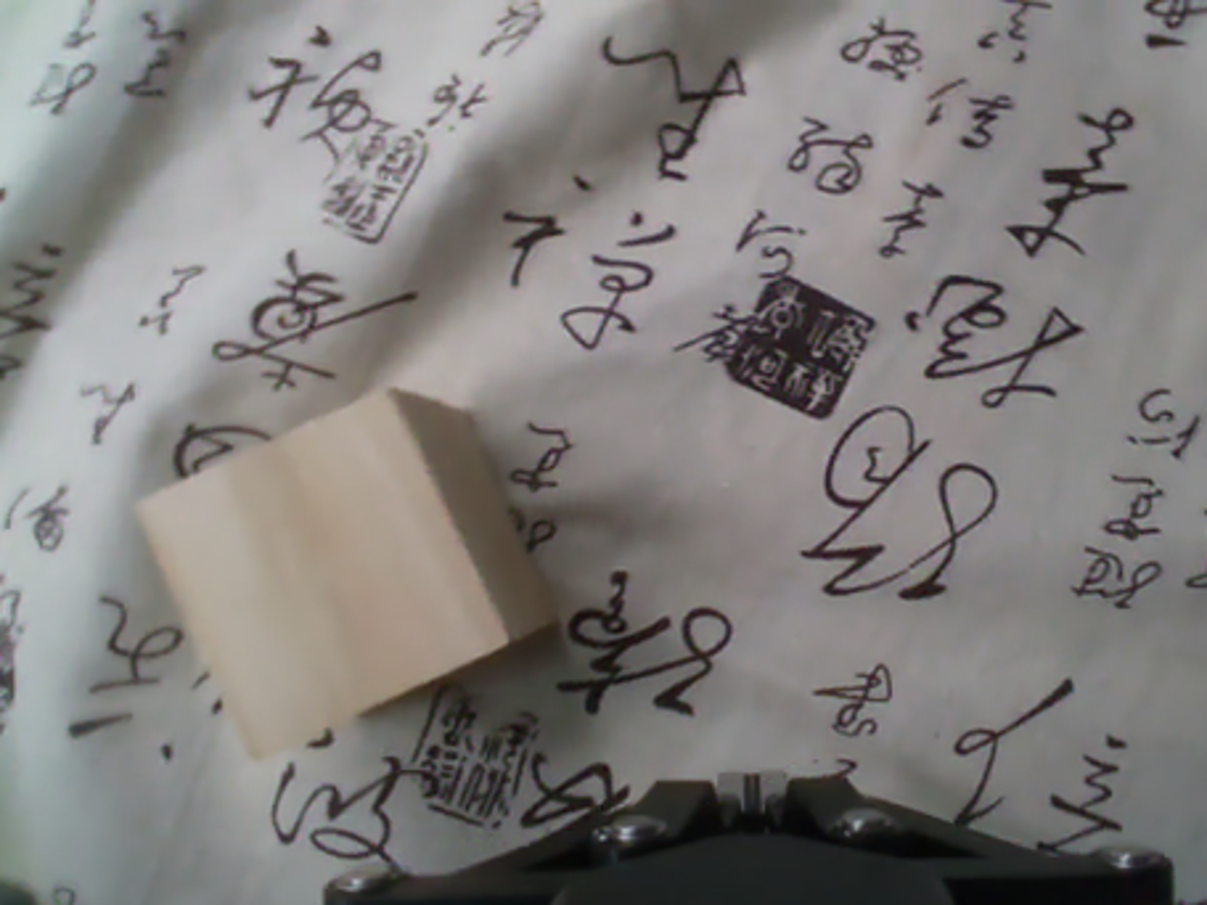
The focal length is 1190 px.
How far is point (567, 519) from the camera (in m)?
0.305
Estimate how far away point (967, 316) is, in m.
0.308
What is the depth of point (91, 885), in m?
0.300
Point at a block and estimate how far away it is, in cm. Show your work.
Location: (353, 578)
Opposite edges: (285, 435), (407, 690)
Size in pixels = sqrt((407 - 285)^2 + (690 - 435)^2) = 283 px
True size: about 5.9 cm
Depth = focal length * true size / size in pixels = 1190 * 5.9 / 283 = 24.8 cm
